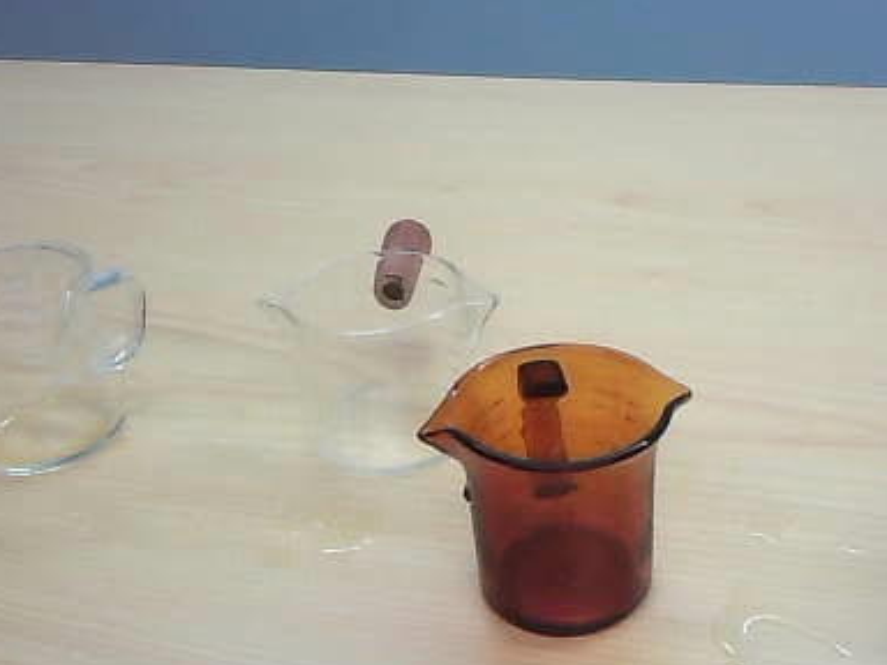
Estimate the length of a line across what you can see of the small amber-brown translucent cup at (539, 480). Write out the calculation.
True span ≈ 7.6 cm
Edge pixels: (510, 618), (569, 345)
Span in pixels = √((569 − 510)² + (618 − 345)²) = 279 px
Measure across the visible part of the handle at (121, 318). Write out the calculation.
True span ≈ 3.2 cm
Edge pixels: (111, 271), (130, 359)
Span in pixels = √((130 − 111)² + (359 − 271)²) = 90 px
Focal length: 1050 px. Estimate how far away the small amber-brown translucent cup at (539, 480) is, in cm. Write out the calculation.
Distance = focal length × true span ÷ span in pixels = 1050 × 7.6 ÷ 279 = 28.6 cm
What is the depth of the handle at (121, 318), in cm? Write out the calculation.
Distance = focal length × true span ÷ span in pixels = 1050 × 3.2 ÷ 90 = 37.3 cm
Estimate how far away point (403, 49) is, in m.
0.713
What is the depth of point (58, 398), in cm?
38.2
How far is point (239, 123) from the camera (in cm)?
65.0
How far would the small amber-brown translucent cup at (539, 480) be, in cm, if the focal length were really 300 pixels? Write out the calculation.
Distance = focal length × true span ÷ span in pixels = 300 × 7.6 ÷ 279 = 8.2 cm
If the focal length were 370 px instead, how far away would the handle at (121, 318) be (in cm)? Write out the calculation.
Distance = focal length × true span ÷ span in pixels = 370 × 3.2 ÷ 90 = 13.2 cm
